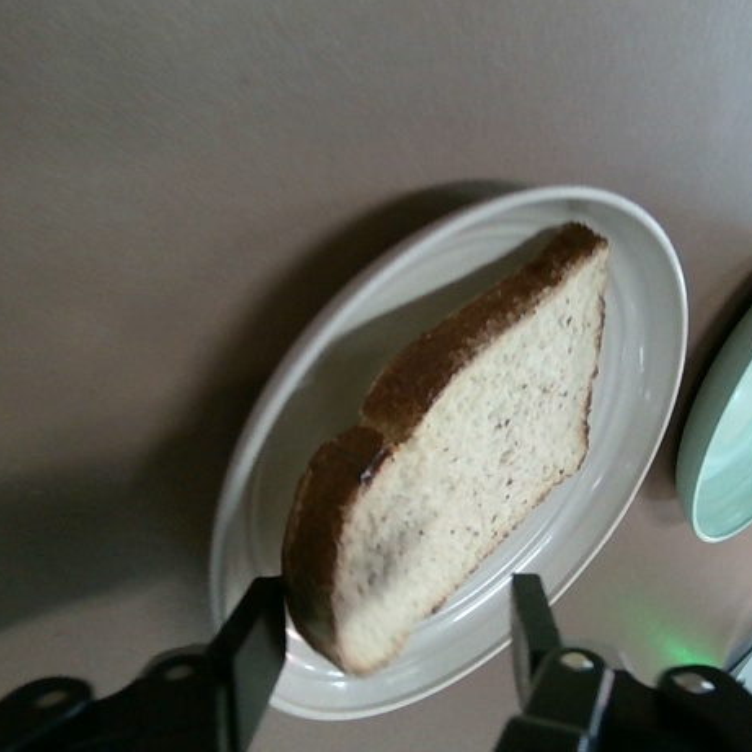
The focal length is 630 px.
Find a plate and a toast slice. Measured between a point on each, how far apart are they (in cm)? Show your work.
Plate: pixel (470, 250), depth ~ 18.9 cm
Toast slice: pixel (473, 418), depth ~ 17.3 cm
Offset across the image ~ 4.9 cm
Depth offset = 18.9 - 17.3 = 1.6 cm
Total distance = sqrt(offset across the image**2 + depth offset**2) = sqrt(4.9**2 + 1.6**2) = 5.2 cm
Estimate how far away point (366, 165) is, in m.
0.162
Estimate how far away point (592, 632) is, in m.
0.414
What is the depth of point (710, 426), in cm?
32.6
